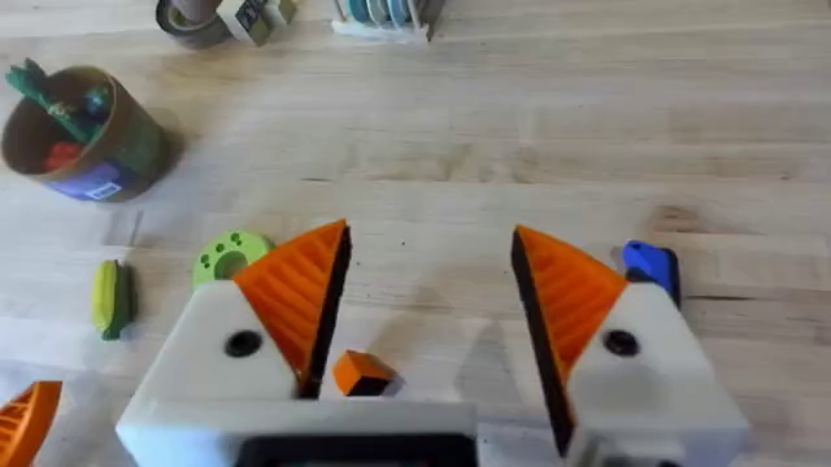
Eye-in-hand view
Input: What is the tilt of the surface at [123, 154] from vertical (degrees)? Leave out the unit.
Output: 3
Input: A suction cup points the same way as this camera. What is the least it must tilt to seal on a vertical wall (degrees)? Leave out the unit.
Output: 66
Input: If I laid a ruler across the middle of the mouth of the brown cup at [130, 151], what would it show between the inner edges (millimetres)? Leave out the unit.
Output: 128
